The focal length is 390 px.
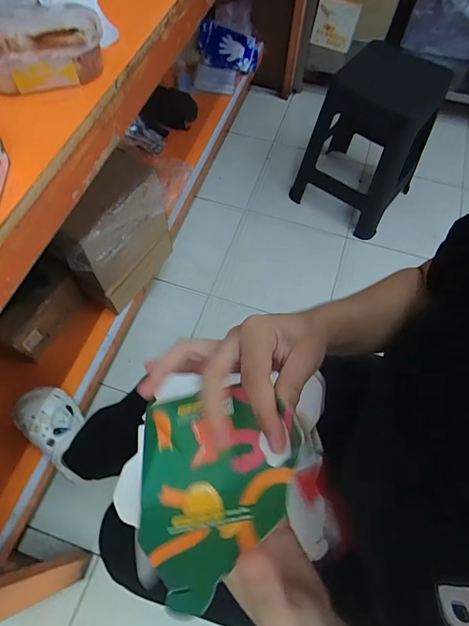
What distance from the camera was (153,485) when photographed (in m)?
0.25

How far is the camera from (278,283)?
1471 millimetres

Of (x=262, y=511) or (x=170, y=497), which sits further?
(x=170, y=497)

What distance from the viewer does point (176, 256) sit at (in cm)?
134.1

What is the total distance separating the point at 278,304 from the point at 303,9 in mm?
1200

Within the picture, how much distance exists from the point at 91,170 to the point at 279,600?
0.47 meters

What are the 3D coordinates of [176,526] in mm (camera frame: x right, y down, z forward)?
(-34, 127, 230)

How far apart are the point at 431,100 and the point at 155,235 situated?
2.941 feet

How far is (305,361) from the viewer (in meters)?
0.27

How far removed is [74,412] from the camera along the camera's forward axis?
2.920ft

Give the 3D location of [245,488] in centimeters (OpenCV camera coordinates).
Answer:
(0.7, 10.4, 22.9)

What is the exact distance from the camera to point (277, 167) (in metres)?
1.57

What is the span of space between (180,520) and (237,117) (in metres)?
1.71

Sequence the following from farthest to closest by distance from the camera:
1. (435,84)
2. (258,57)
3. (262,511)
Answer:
(258,57), (435,84), (262,511)

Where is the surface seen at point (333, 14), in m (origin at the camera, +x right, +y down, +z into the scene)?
(0.389, -1.171, 1.521)

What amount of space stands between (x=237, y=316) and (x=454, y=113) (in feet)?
3.60

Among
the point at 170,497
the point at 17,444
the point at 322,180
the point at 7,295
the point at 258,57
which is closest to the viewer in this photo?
the point at 170,497

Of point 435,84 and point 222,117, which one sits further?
point 222,117

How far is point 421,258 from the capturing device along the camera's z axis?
143.1 centimetres

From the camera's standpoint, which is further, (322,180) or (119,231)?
(322,180)

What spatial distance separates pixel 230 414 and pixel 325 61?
1.82 meters

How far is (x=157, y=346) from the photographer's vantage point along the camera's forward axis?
1.33 metres

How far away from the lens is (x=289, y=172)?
155.5cm
